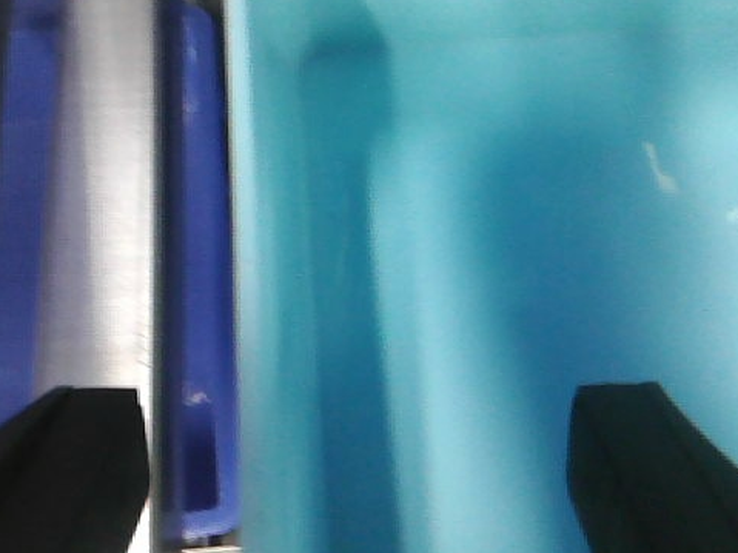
depth to the spot at x=328, y=524:
9.2 in
the spot at x=700, y=339 depth estimate:
9.8 in
viewer distance to the light blue bin at x=566, y=190:
10.0 in
straight-line distance the spot at x=504, y=188 to the light blue bin at x=566, y=190:
0.8 in
sensor-to-spot at x=504, y=188 distance:
10.0 in
Euclidean the spot at x=700, y=339–the spot at x=446, y=222:
3.5 in
range the spot at x=649, y=10 to the spot at x=576, y=253:
3.4 in
the spot at x=328, y=524 → the spot at x=342, y=401 length:
1.4 in
